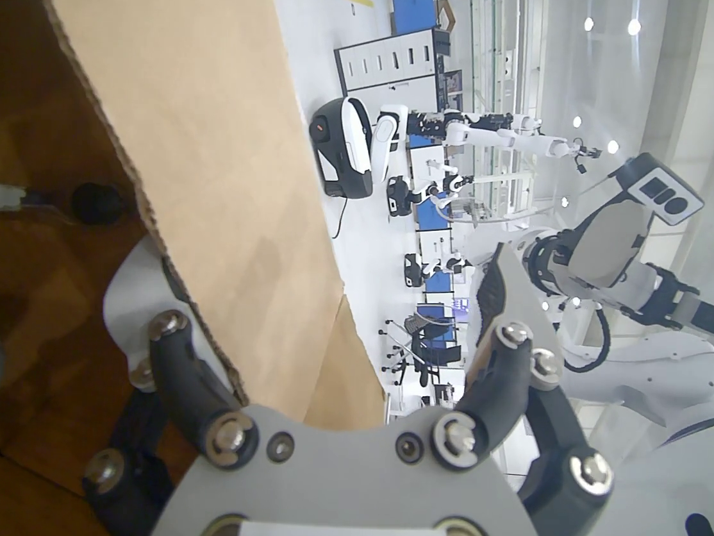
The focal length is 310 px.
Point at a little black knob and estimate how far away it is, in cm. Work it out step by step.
Pixel: (96, 203)
Opposite edges: (96, 225), (102, 185)
Apparent size = √((102 - 96)² + (225 - 185)²) = 40 px
True size ≈ 2.5 cm
Depth = focal length · true size / apparent size = 310 · 2.5 / 40 = 19.4 cm
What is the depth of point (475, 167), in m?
6.367
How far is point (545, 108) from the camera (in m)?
5.845
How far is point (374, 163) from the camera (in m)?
2.254
